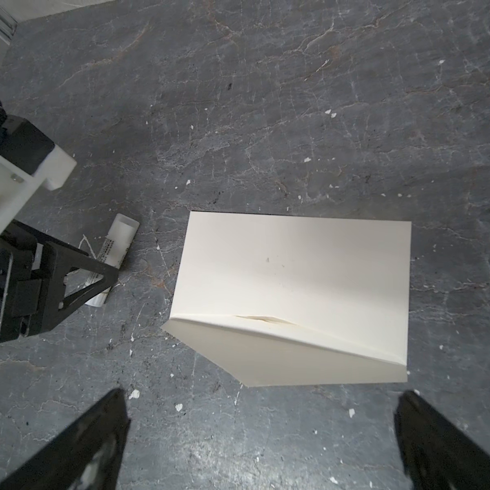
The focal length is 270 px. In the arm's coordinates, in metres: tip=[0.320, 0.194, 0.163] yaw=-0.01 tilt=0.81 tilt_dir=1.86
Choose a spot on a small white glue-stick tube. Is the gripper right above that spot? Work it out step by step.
Small white glue-stick tube: pixel (123, 228)
Spot straight below the gripper: (312, 362)
Gap right in the picture ≈ -0.198 m
Gap up in the picture ≈ 0.127 m
Picture right, in the arm's axes = (cos(yaw), sin(yaw)) = (cos(-0.01), sin(-0.01)) = (1.000, -0.010)
Picture up, in the arm's axes = (-sin(yaw), cos(yaw)) = (0.010, 1.000)
Move = gap right × picture right + gap up × picture up = -0.198 × (1.000, -0.010) + 0.127 × (0.010, 1.000) = (-0.197, 0.129) m
Goal = tip + move = (0.320, 0.194) + (-0.197, 0.129) = (0.123, 0.323) m
Length of the move = √((-0.197)² + 0.129²) = 0.235 m
Lined up (within 0.02 m)? 0.235 ≥ 0.02, so no
